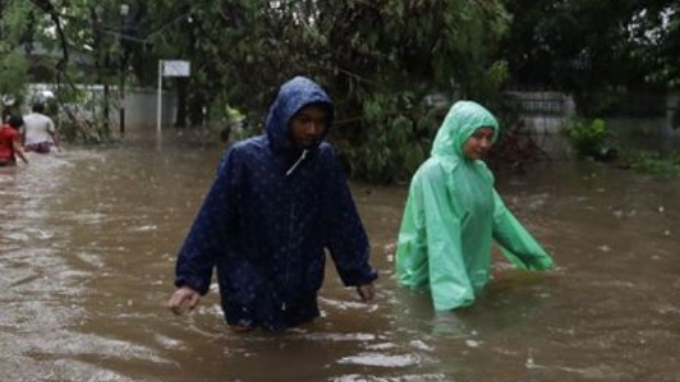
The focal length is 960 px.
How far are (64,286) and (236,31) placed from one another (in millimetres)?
3007

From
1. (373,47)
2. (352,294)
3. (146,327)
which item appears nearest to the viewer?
(146,327)

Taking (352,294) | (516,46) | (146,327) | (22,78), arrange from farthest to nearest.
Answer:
1. (516,46)
2. (22,78)
3. (352,294)
4. (146,327)

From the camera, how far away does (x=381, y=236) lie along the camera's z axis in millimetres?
8667

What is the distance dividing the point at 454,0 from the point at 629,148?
488 inches

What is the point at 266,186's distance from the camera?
4.48 meters

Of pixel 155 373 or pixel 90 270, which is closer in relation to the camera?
pixel 155 373

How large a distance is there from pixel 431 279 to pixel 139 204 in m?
5.77

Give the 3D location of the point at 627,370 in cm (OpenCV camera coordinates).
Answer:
(132, 82, 436)

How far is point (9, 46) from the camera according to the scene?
20.1m

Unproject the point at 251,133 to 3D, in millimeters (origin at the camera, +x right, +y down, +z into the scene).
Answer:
(-1335, -873, 14549)

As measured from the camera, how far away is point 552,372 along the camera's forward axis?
4.33m

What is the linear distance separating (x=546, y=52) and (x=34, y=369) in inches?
987

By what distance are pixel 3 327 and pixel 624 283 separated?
3.94 meters

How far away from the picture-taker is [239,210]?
4.55 meters

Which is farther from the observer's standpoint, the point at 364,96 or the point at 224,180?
the point at 364,96

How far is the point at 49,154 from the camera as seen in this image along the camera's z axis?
17.2m

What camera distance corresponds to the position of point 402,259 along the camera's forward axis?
6035 mm

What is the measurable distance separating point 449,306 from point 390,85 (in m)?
8.31

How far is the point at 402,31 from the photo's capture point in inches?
507

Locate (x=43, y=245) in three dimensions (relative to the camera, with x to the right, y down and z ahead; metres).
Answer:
(-2.36, 0.44, 7.64)

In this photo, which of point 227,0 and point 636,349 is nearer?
point 636,349

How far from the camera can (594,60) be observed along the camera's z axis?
26733 mm
